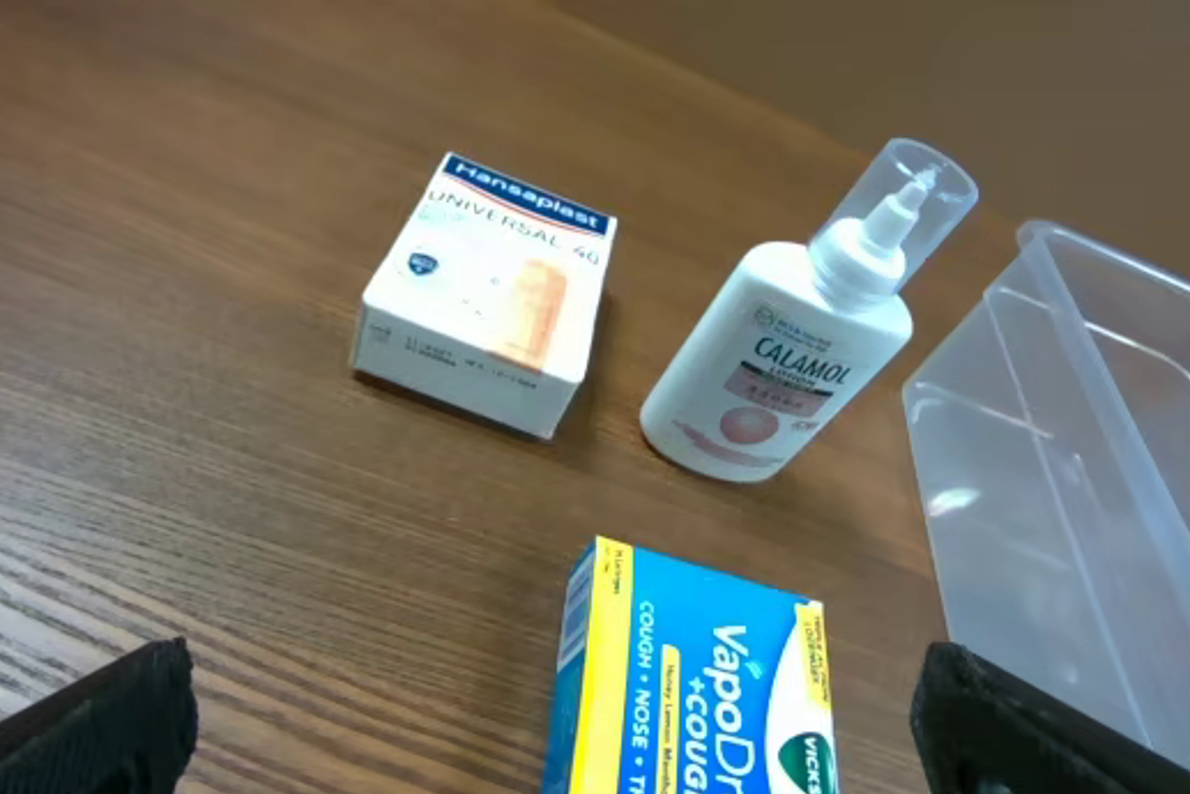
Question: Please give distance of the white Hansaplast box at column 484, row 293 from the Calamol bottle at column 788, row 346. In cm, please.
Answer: About 10.6 cm.

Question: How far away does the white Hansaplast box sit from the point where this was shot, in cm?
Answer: About 26.8 cm.

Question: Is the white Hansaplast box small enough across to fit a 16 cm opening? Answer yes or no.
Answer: Yes.

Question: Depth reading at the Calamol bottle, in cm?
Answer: About 24.4 cm.

